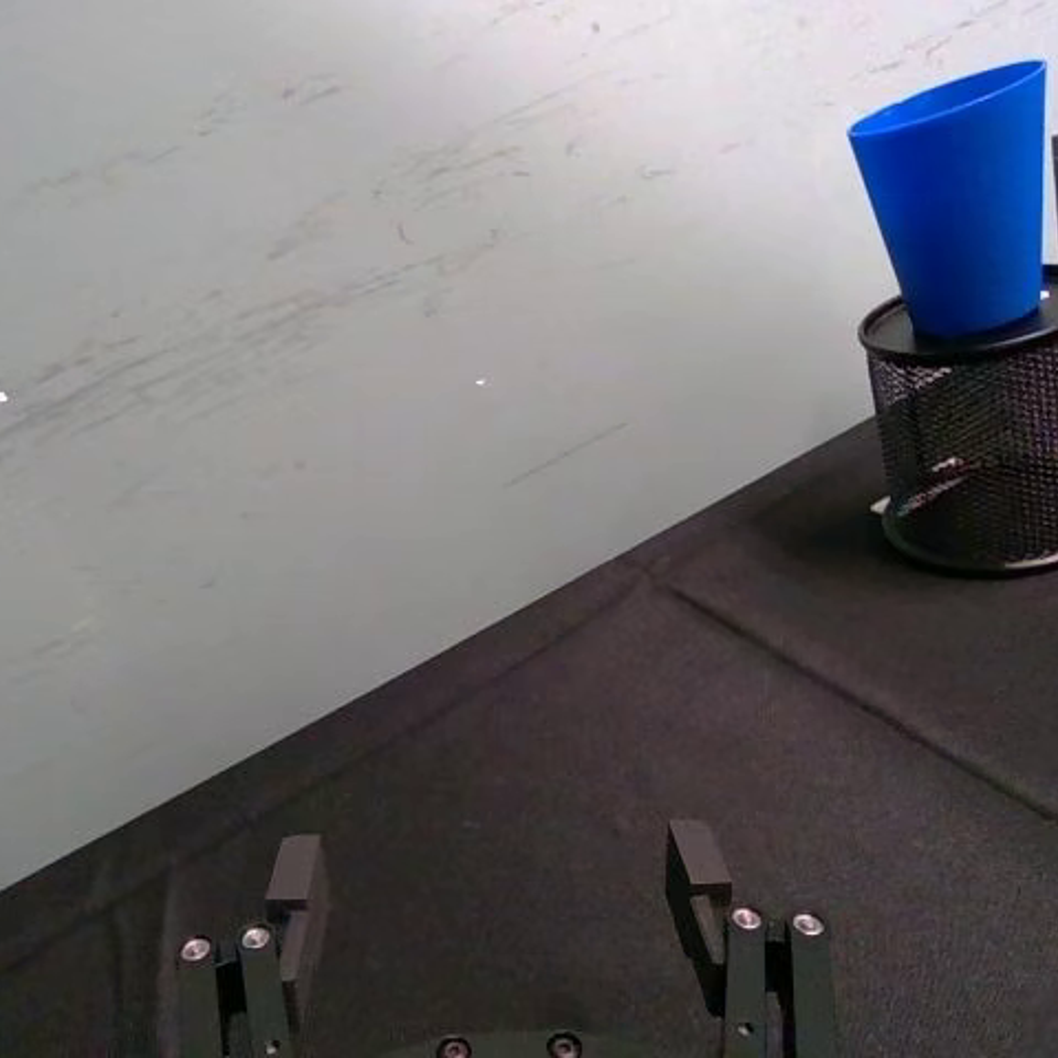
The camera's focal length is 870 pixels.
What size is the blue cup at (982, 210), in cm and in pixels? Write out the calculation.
Actual size: about 9.6 cm
Opposite edges: (941, 85), (1019, 319)
Apparent size = sqrt((1019 - 941)^2 + (319 - 85)^2) = 247 px
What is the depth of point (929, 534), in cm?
36.3
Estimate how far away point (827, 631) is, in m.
0.357
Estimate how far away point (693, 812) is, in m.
0.303
